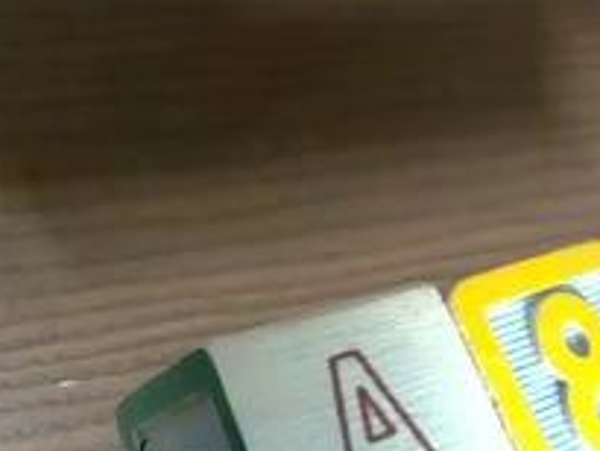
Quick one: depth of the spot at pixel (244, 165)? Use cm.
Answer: 17.1
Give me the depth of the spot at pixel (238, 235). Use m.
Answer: 0.172
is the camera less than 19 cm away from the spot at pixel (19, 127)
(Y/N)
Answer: Y
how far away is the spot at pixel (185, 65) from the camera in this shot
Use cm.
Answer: 16.0
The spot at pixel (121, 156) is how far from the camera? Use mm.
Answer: 156
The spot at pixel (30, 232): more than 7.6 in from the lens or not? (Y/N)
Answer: N
